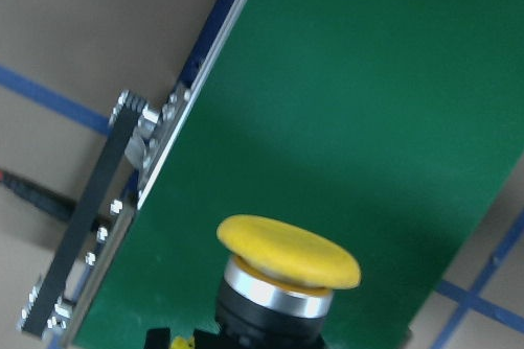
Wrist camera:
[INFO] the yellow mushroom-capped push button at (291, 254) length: 4 cm
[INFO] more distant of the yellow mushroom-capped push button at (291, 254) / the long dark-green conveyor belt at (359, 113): The long dark-green conveyor belt
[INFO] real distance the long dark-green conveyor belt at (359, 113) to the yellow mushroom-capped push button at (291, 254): 11 cm
